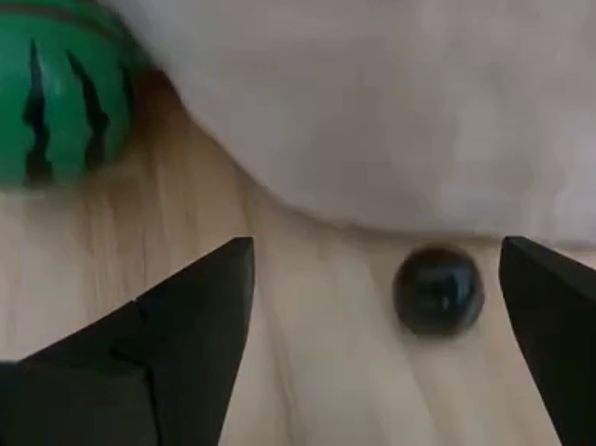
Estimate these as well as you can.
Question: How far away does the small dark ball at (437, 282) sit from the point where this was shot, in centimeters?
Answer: ~13.1 cm

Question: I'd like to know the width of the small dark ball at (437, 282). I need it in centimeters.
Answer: ~2.4 cm

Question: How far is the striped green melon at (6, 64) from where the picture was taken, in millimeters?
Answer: ~120 mm

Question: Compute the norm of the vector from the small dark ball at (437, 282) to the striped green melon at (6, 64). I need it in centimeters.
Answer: ~11.9 cm

